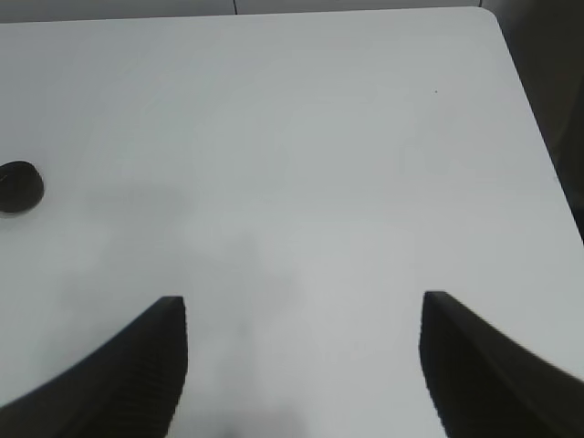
(1) How far into the scene is the spot at (x=122, y=315), counting from the camera?
Solution: The spot at (x=122, y=315) sits about 15.2in away.
(2) Quick one: depth of the spot at (x=60, y=245)?
Solution: Looks like 16.6in.
(3) Checking: how far is the spot at (x=464, y=190) from my camera right now?
Solution: The camera is 18.1in from the spot at (x=464, y=190).
(4) Which sits closer to the camera, the spot at (x=567, y=396) or the spot at (x=95, y=167), in this frame?
Solution: I'd say the spot at (x=567, y=396).
